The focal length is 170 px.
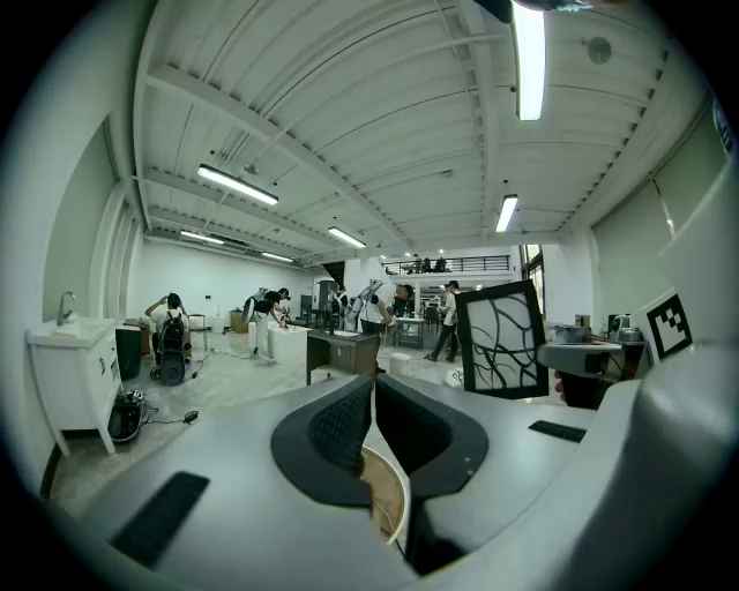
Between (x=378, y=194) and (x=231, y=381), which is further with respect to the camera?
(x=378, y=194)

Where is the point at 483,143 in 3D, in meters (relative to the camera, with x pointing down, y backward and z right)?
(-1.661, -1.417, 1.254)

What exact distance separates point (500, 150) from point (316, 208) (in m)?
3.089

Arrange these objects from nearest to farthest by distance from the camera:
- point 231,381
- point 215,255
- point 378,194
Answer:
1. point 231,381
2. point 378,194
3. point 215,255

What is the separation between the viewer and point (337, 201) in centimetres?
293.3

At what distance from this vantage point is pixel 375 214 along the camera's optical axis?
311.6cm

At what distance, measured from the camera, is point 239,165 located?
1771mm

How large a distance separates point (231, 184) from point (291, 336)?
259.1cm

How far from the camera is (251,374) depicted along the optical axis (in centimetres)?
219.0

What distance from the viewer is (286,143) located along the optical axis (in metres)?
1.451

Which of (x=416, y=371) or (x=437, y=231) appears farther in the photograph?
(x=437, y=231)

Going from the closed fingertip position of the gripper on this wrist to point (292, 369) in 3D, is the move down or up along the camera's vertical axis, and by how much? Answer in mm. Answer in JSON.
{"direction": "down", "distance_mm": 1271}

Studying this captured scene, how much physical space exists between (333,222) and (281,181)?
5.210ft

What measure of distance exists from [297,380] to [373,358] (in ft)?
3.920

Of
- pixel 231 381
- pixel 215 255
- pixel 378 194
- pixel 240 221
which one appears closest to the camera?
pixel 231 381

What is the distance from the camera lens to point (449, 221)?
11.159ft

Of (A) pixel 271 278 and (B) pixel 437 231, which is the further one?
(A) pixel 271 278

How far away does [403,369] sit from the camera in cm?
234.7

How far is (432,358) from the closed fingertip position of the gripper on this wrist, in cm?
383.6

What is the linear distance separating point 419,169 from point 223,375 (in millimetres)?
3991

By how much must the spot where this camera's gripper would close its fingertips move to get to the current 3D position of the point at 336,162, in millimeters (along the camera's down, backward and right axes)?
(-1736, -1851, -463)

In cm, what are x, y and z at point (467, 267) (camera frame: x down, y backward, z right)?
(-79.1, -535.2, 315.2)

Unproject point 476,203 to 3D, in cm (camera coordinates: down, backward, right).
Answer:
(-155.0, -264.8, 185.1)

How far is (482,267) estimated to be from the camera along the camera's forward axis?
526.1cm

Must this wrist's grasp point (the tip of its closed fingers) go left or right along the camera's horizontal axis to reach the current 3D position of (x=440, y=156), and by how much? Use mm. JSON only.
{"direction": "right", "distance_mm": 834}

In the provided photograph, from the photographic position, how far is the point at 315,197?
2.804m

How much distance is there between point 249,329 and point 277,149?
139.09 inches
